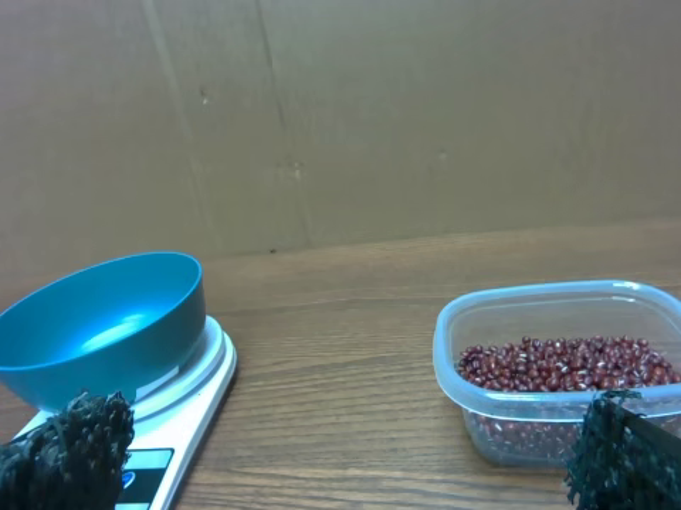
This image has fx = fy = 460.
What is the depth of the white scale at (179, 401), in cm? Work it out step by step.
True size ~ 5.7 cm
Opposite edges: (137, 400), (204, 433)
Size in the image = sqrt((204 - 137)**2 + (433 - 400)**2) = 75 px
Distance from the camera = focal length * true size / size in the image = 460 * 5.7 / 75 = 35.0 cm
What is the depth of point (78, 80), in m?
0.591
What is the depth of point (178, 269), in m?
0.426
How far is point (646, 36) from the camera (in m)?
0.487
